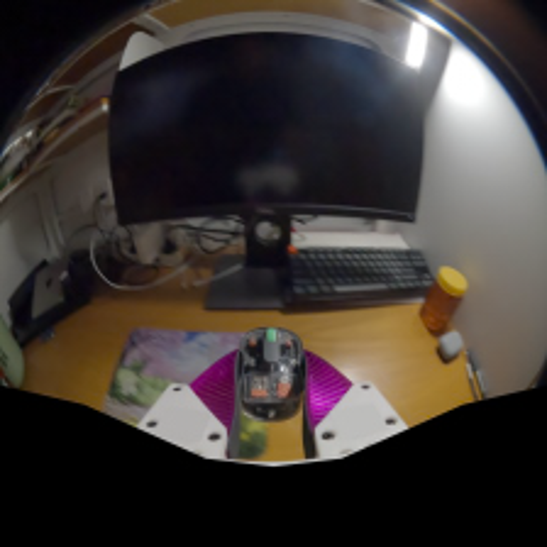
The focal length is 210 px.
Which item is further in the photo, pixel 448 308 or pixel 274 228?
pixel 274 228

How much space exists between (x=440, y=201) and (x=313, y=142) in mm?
349

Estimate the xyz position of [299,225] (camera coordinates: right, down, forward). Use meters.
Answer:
(0.073, -0.135, 0.606)

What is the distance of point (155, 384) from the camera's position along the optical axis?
0.260m

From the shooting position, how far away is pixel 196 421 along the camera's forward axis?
0.227 feet

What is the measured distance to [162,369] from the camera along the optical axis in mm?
285

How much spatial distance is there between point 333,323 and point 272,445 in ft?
0.798

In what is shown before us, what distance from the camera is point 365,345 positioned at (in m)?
0.334

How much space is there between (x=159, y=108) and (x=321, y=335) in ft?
1.527

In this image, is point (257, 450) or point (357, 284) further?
point (357, 284)

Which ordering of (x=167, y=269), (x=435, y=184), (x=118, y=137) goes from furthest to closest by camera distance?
(x=167, y=269) → (x=435, y=184) → (x=118, y=137)

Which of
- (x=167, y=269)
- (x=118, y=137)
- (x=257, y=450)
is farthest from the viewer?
(x=167, y=269)

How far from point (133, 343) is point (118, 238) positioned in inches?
16.19

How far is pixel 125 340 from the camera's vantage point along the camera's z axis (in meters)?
0.322

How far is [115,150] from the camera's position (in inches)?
9.28

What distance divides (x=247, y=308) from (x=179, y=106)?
0.381 meters

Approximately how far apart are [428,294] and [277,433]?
379mm

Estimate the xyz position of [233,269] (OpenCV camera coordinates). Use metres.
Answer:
(-0.094, -0.007, 0.489)

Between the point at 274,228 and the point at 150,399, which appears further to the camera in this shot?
the point at 274,228

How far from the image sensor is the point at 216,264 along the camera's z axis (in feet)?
1.690

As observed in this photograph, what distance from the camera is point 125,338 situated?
0.327 metres

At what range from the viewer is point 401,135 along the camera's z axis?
0.248m

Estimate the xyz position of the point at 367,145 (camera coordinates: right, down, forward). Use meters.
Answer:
(0.145, -0.198, 0.265)
